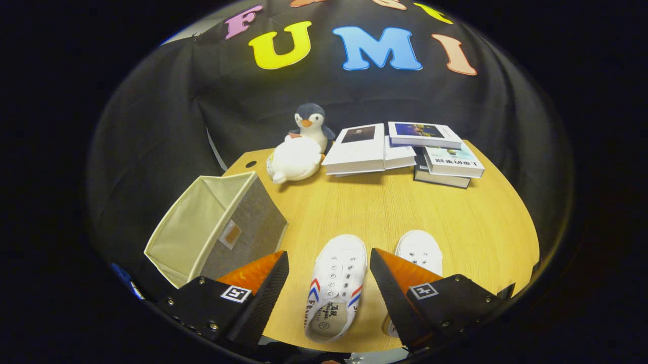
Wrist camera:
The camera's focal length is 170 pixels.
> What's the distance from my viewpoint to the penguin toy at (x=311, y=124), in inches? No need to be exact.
20 in
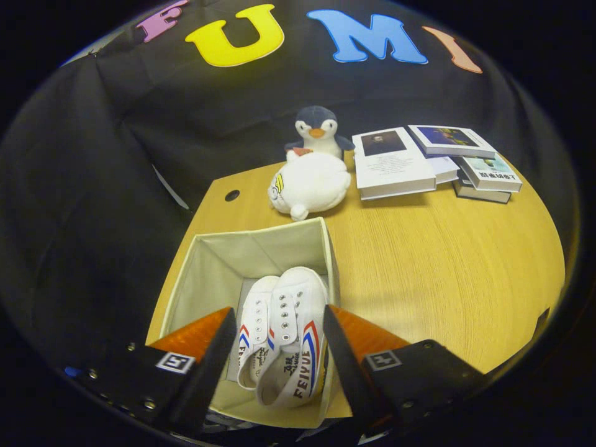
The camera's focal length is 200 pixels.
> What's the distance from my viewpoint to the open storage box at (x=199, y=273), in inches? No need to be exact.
10 in
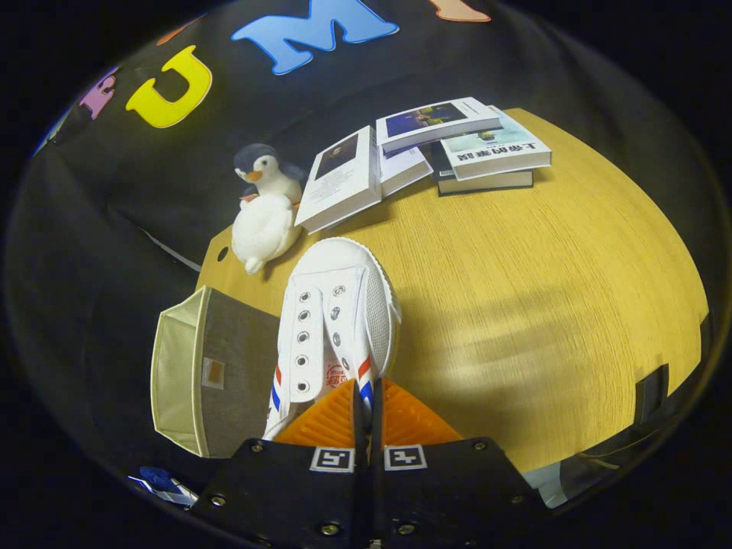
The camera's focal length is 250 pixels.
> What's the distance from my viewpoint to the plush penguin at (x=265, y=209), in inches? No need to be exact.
18 in
